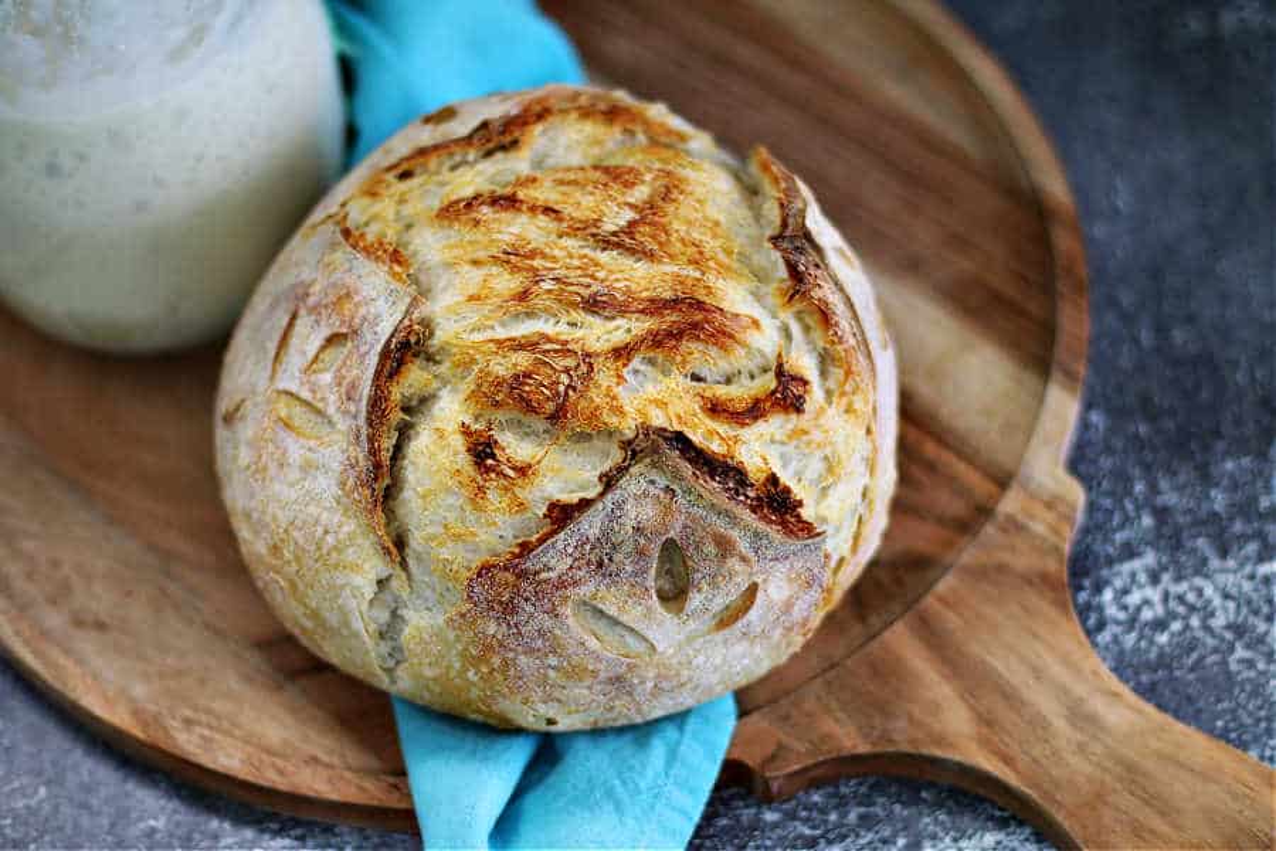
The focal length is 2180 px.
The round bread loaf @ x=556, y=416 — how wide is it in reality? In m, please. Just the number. 0.200
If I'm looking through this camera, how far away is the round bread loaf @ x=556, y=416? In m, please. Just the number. 0.629
